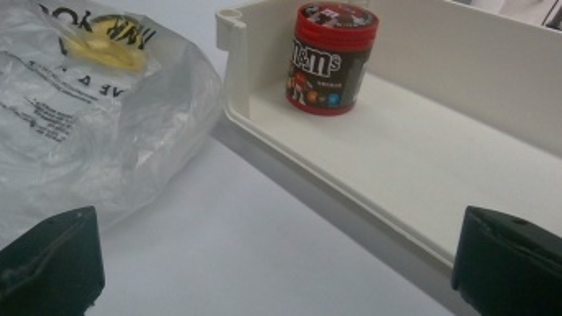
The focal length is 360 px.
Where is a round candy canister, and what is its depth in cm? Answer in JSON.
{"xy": [334, 27], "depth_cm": 26.1}
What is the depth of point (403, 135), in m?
0.300
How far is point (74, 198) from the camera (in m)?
0.187
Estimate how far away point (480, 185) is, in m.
0.260
